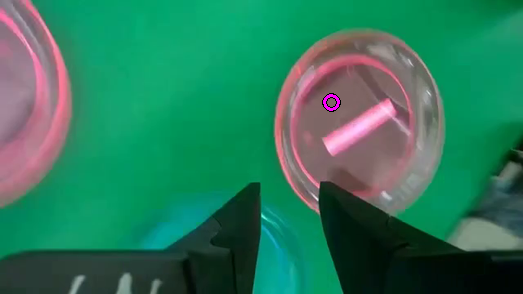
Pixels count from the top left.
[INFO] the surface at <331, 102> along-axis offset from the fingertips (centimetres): 13.1
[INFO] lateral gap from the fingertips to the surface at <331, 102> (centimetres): right 4.7
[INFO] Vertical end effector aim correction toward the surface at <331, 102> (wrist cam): up
